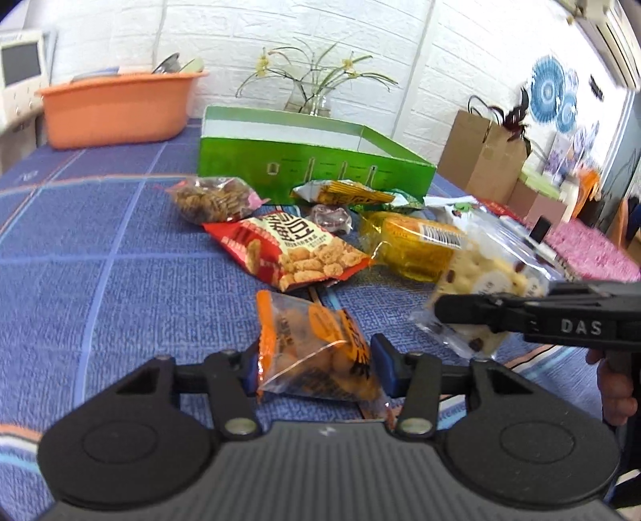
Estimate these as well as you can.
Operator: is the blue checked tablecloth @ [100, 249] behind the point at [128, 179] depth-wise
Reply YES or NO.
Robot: NO.
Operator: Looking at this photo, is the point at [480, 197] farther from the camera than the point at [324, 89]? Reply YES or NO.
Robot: YES.
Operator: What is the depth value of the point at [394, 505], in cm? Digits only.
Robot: 3.7
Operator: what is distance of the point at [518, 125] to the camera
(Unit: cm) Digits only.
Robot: 70.4
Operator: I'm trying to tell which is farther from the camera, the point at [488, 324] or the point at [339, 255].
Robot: point at [339, 255]
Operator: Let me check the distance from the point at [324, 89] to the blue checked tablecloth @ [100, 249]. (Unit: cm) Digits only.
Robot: 56.1
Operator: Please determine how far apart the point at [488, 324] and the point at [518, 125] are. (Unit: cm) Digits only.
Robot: 87.1
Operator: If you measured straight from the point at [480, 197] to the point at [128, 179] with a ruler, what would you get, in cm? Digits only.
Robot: 93.5
